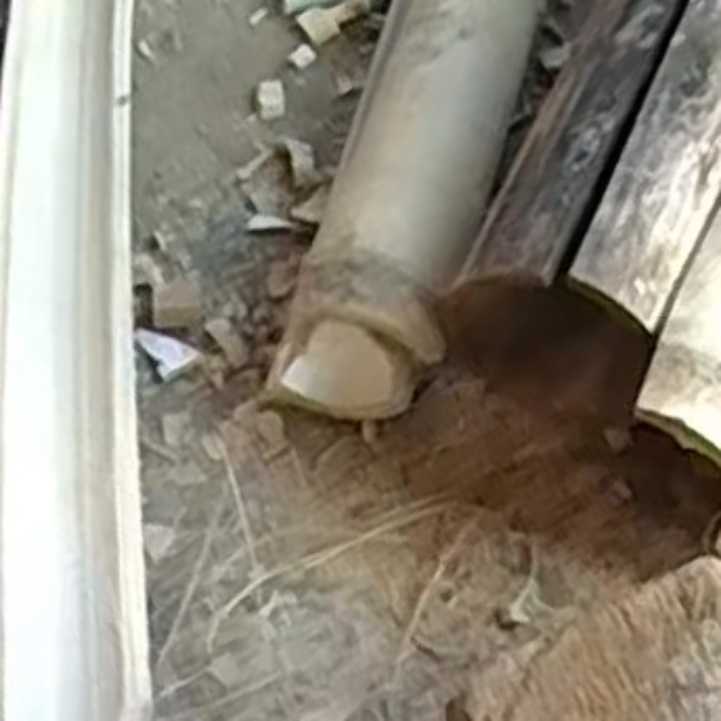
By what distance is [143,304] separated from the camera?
2.153 feet

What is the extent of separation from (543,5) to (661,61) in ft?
0.591

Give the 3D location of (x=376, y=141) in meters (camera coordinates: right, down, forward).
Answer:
(0.008, -0.107, 0.656)

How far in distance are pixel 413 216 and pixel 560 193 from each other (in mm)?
87

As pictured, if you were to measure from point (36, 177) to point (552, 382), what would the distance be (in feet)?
0.960

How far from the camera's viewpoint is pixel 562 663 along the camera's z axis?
1.423ft

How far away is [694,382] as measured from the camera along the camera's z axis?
0.494 meters

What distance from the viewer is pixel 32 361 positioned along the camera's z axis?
641mm

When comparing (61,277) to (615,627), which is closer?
(615,627)

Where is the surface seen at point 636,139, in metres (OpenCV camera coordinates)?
(0.113, -0.091, 0.544)

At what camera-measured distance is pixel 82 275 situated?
0.663 meters

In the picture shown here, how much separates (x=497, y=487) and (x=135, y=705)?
6.75 inches

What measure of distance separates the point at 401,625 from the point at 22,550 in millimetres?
160

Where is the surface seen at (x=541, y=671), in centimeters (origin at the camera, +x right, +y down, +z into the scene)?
(5.8, 9.9, 43.2)

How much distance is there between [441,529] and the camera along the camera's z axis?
0.575 m

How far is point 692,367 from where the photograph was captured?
1.630 feet

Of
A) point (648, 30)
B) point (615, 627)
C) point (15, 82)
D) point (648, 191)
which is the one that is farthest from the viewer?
point (15, 82)

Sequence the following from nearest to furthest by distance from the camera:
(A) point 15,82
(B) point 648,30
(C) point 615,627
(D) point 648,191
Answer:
(C) point 615,627 → (D) point 648,191 → (B) point 648,30 → (A) point 15,82

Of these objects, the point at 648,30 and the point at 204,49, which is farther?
the point at 204,49

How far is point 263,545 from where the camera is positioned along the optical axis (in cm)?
57.6

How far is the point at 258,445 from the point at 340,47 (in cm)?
26.4

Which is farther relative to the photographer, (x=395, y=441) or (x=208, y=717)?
(x=395, y=441)

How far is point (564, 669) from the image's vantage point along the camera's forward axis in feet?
1.418
